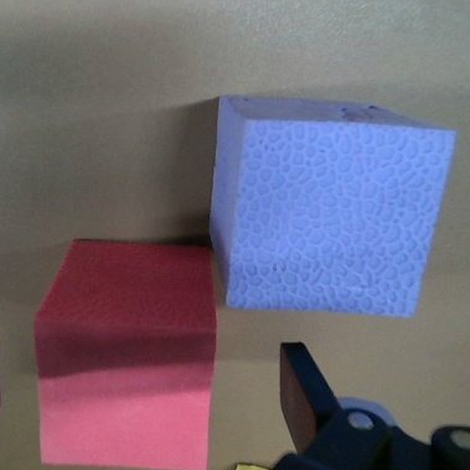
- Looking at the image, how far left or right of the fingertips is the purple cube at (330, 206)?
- Right by 5.6cm
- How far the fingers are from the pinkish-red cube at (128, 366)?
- 1.1cm
